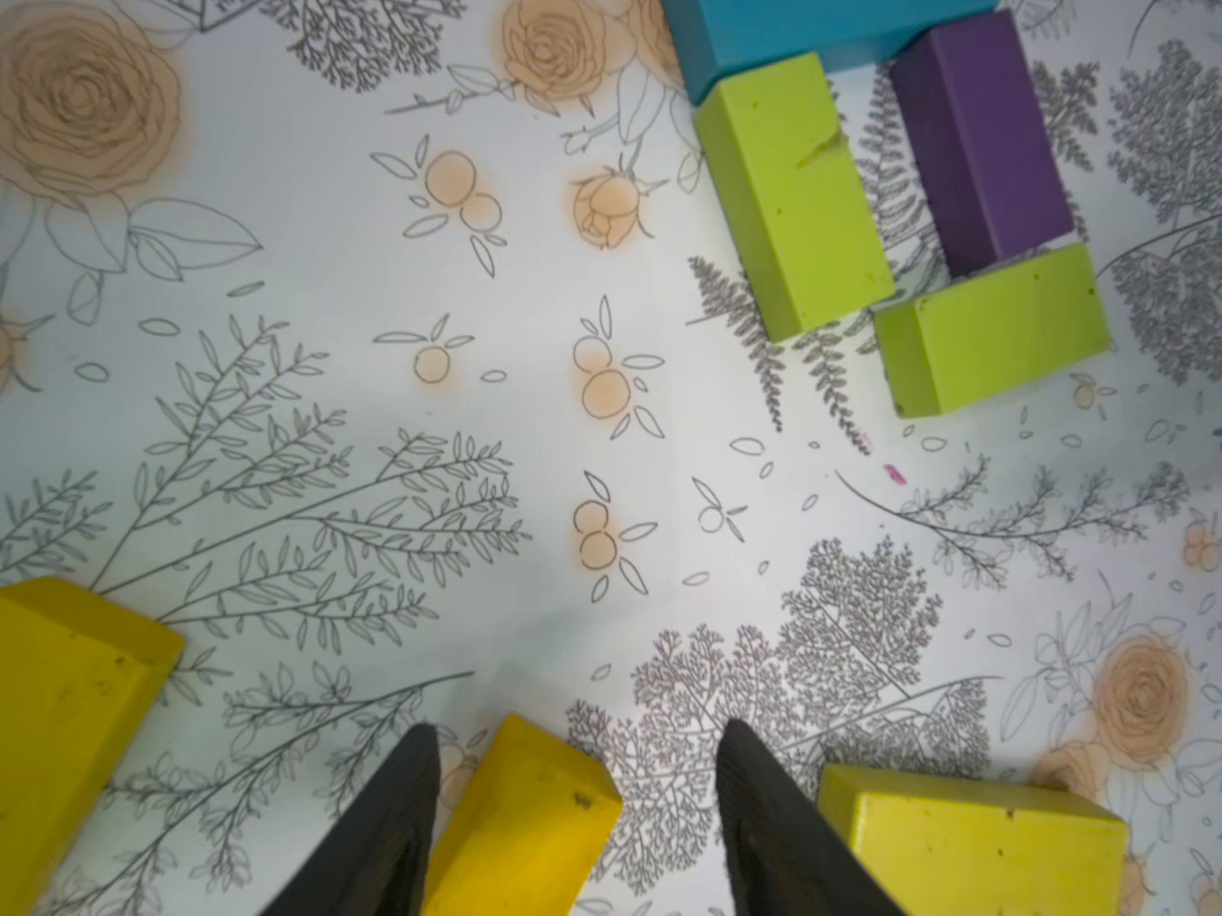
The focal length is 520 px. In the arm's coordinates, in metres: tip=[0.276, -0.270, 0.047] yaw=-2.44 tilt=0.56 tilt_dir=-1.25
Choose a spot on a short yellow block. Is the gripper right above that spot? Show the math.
Short yellow block: pixel (529, 808)
Where the gripper would land: (540, 681)
Error right in the image ≈ -0.005 m
Error up in the image ≈ -0.020 m
Image right, in the arm's axes = (cos(yaw), sin(yaw)) = (cos(-2.44), sin(-2.44)) = (-0.764, -0.645)
Image up, in the arm's axes = (-sin(yaw), cos(yaw)) = (0.645, -0.764)
Move = error right × image right + error up × image up = -0.005 × (-0.764, -0.645) + (-0.020) × (0.645, -0.764) = (-0.009, 0.019) m
Target = tip + move = (0.276, -0.270) + (-0.009, 0.019) = (0.267, -0.251) m
Length of the move = √((-0.009)² + 0.019²) = 0.021 m
Lined up (within 0.02 m)? 0.021 ≥ 0.02, so no
